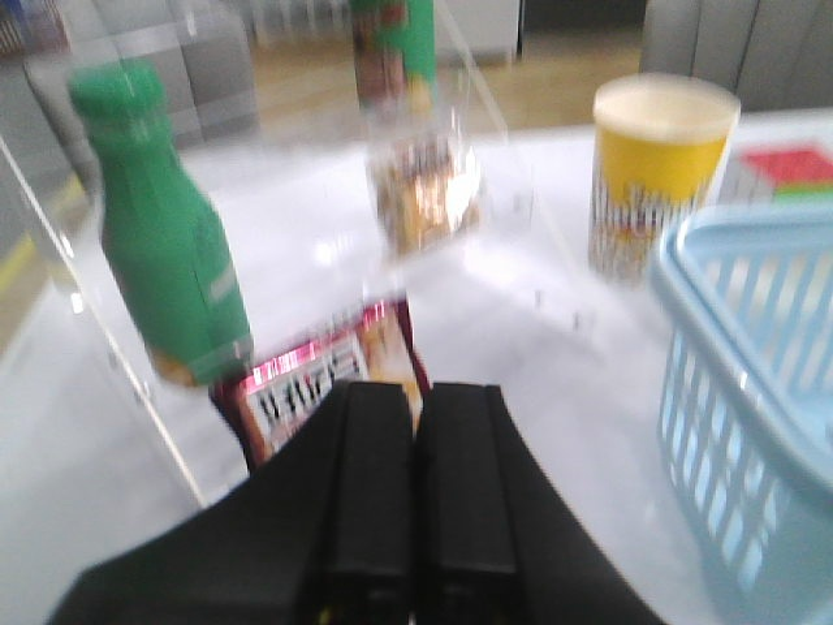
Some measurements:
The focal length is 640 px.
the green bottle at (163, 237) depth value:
34 cm
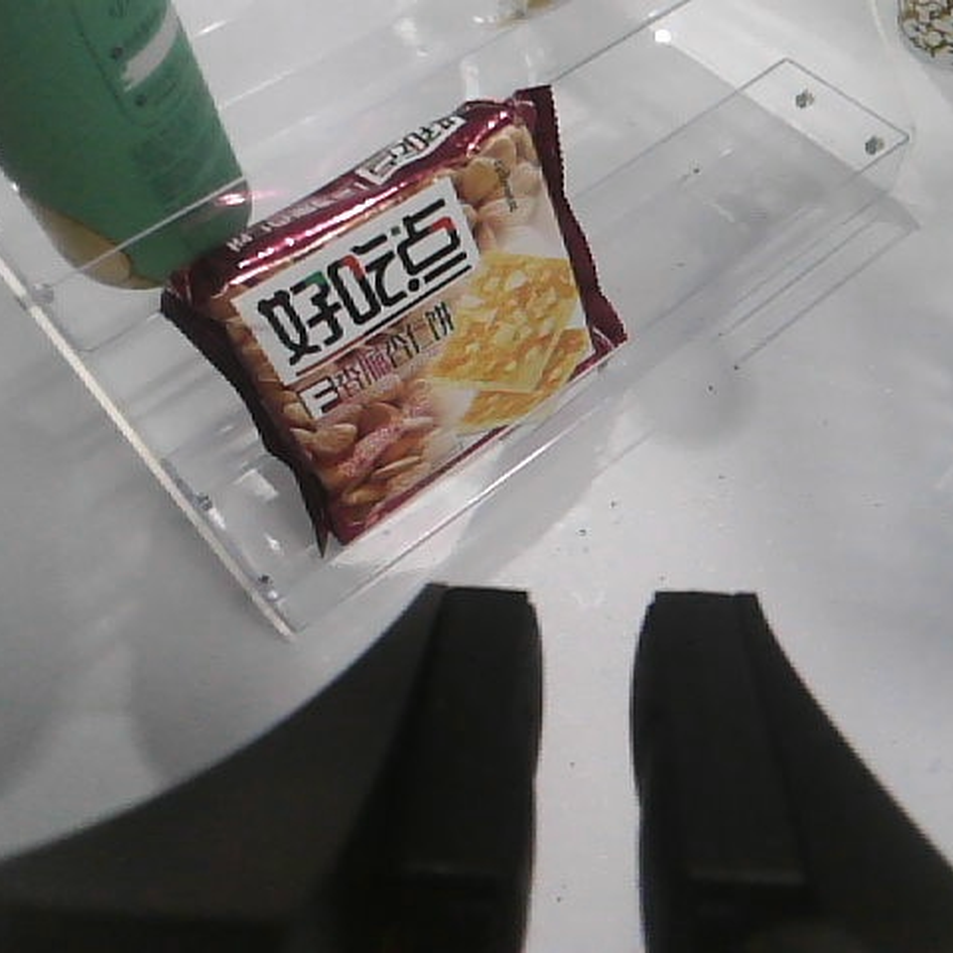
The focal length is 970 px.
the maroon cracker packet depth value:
33 cm
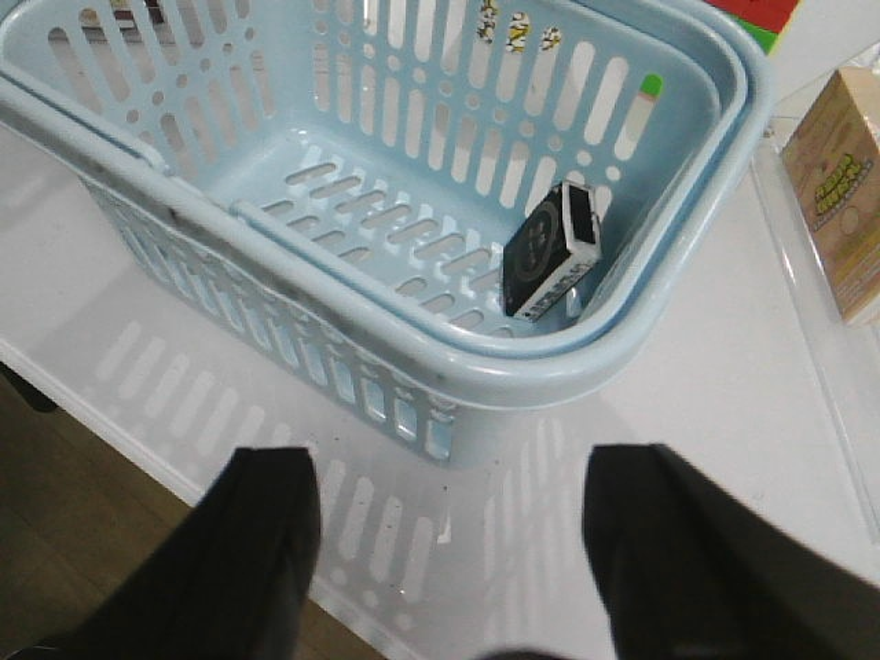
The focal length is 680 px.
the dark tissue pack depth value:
38 cm
